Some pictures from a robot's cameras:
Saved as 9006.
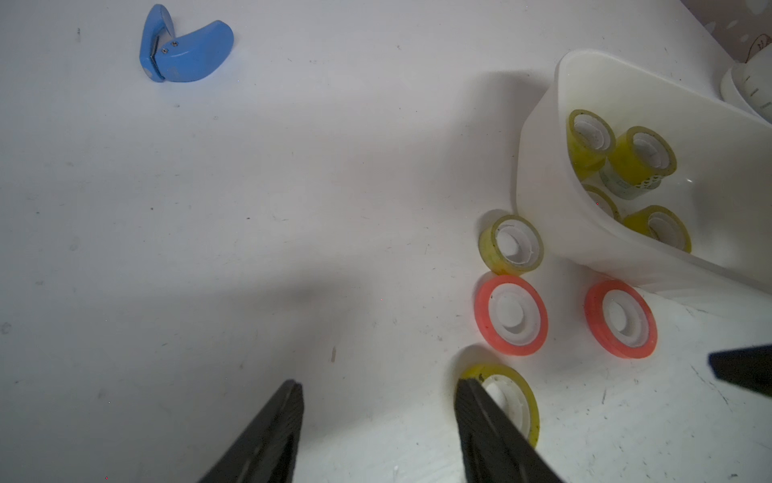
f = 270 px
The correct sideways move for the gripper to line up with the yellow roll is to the right.
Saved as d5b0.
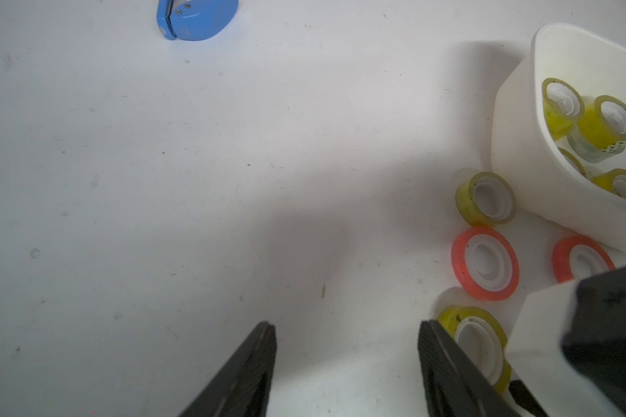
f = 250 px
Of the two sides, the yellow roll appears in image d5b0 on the right.
